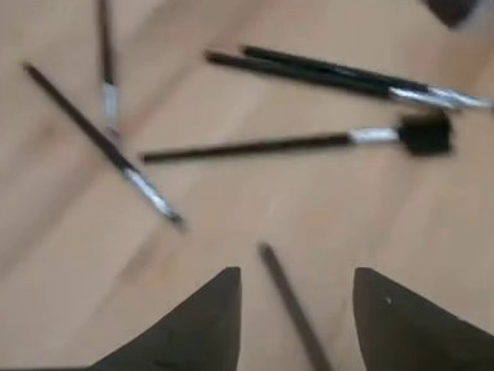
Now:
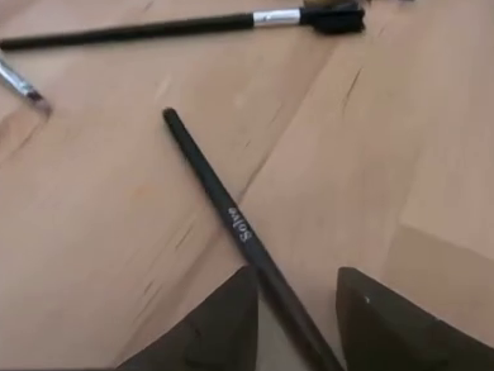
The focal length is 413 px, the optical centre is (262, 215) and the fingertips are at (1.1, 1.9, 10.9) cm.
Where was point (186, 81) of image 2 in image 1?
[292, 200]
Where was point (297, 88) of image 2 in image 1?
[388, 212]
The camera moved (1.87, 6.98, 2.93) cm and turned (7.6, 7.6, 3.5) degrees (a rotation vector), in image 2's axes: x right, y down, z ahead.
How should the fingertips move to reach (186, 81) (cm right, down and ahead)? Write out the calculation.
In image 1: (292, 200)
Lens distortion: small
Corrected for the turn = (292, 200) rotated by (-7.6, -7.6, -3.5) degrees = (238, 255)
Parallax in y = 255 - 81 = 174 px
Pixels from centre = 255 - 215 = 40 px
Depth = (focal length * move down - pixels from centre * move ahead) / parallax = (413 * 6.98 - 40 * 2.93) / 174 = (2882.74 - 117.2) / 174 = 2765.54 / 174 = 15.9 cm
Right of the camera = (x - centre x) * depth / focal length = (186 - 262) * 15.9 / 413 = -2.9 cm
Down from the camera = (y - centre y) * depth / focal length = (81 - 215) * 15.9 / 413 = -5.2 cm
From the fingertips = (right, down, depth) - fingertips = (-2.9, -5.2, 15.9) - (1.1, 1.9, 10.9) = (-4.0, -7.1, 5.0) cm
Between the fingers? no
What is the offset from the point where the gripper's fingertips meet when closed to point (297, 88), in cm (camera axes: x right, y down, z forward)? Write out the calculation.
In image 1: (388, 212)
Lens distortion: small
Corrected for the turn = (388, 212) rotated by (-7.6, -7.6, -3.5) degrees = (332, 260)
Parallax in y = 260 - 88 = 172 px
Pixels from centre = 260 - 215 = 45 px
Depth = (focal length * move down - pixels from centre * move ahead) / parallax = (413 * 6.98 - 45 * 2.93) / 172 = (2882.74 - 131.85) / 172 = 2750.89 / 172 = 16.0 cm
Right of the camera = (x - centre x) * depth / focal length = (297 - 262) * 16.0 / 413 = 1.4 cm
Down from the camera = (y - centre y) * depth / focal length = (88 - 215) * 16.0 / 413 = -4.9 cm
From the fingertips = (right, down, depth) - fingertips = (1.4, -4.9, 16.0) - (1.1, 1.9, 10.9) = (0.3, -6.8, 5.1) cm
Between the fingers? no
